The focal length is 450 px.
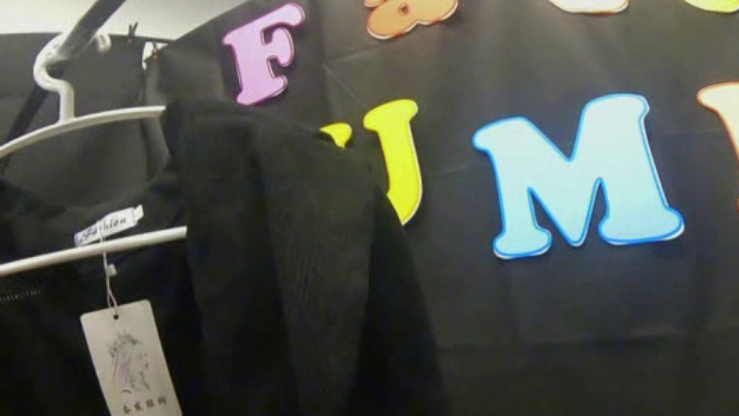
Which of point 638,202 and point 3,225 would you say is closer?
point 3,225

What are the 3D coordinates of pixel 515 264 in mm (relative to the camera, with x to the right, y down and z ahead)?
(263, 104, 759)

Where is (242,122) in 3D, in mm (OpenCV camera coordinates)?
(-68, -57, 235)

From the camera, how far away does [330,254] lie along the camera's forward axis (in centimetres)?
19.8

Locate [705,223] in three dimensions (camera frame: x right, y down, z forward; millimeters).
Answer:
(582, -25, 616)

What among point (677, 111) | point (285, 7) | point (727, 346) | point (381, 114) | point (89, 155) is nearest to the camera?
point (727, 346)

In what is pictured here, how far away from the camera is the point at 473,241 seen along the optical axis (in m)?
0.804

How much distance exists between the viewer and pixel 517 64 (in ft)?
2.732

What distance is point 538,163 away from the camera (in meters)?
0.779

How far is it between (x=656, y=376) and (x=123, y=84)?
5.530ft

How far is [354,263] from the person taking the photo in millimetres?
199

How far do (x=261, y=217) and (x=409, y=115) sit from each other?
29.73 inches

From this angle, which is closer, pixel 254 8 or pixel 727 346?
pixel 727 346

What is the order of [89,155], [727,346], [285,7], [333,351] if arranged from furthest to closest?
1. [89,155]
2. [285,7]
3. [727,346]
4. [333,351]

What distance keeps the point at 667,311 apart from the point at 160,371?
75.5 centimetres

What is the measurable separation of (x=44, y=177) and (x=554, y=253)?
5.063ft

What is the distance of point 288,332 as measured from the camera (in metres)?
0.188

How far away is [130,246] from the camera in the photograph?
233mm

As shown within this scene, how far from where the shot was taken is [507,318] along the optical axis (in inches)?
29.24

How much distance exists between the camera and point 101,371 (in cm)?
22.0

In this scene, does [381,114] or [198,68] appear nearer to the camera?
[381,114]

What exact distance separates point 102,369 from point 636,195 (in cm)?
79.9

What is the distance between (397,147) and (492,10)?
17.12 inches
